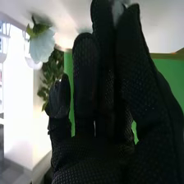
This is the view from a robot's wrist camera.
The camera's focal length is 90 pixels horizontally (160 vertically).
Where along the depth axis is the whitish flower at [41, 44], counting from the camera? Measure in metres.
Approx. 0.14 m.
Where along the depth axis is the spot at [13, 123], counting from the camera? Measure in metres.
Approx. 2.46 m.
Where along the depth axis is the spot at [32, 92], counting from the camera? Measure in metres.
Approx. 2.33 m.
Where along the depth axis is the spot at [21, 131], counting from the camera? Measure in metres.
Approx. 2.43 m.
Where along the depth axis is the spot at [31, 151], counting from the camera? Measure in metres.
Approx. 2.41 m.
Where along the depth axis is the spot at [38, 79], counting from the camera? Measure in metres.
Approx. 2.44 m.
